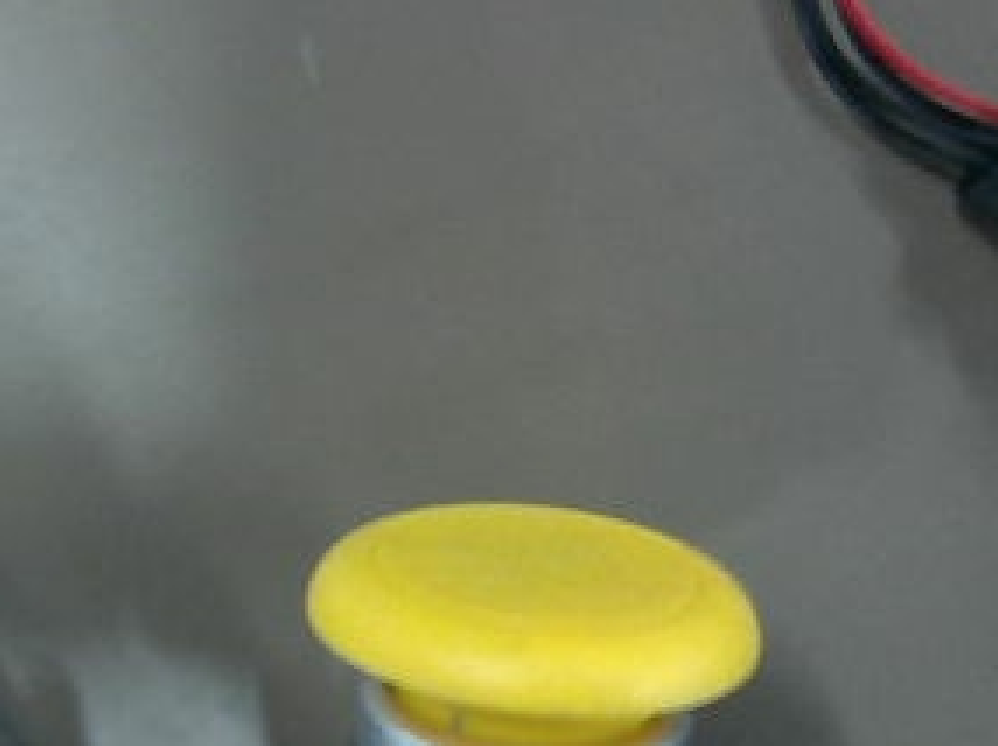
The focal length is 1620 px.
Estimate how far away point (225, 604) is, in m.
0.178
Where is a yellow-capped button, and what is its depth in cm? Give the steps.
Pixel: (534, 632)
Opposite edges: (316, 632), (758, 632)
Apparent span = 758 - 316 = 442 px
Real span ≈ 3.9 cm
Distance from the camera = focal length × real span / apparent span = 1620 × 3.9 / 442 = 14.3 cm
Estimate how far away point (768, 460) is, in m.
0.180
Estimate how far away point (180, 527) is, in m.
0.176
